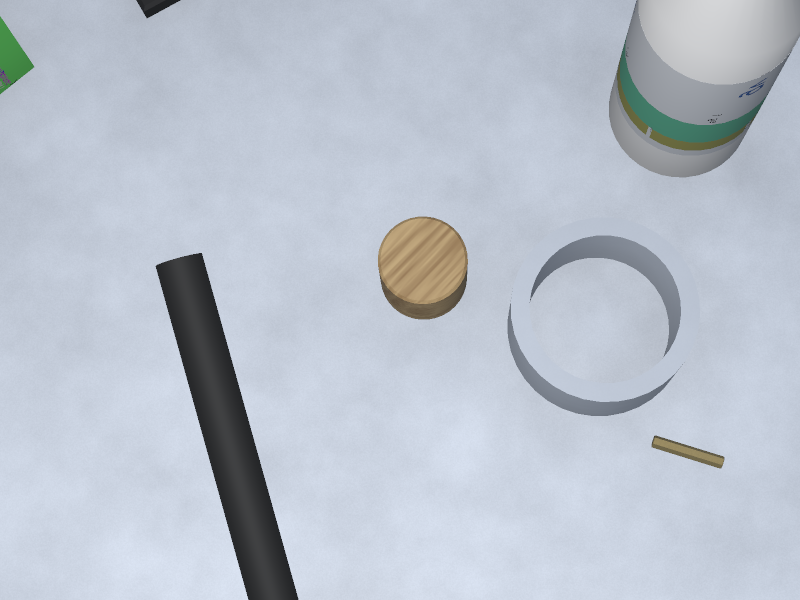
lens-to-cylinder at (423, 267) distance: 0.882 m
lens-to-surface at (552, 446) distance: 0.904 m
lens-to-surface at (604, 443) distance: 0.903 m
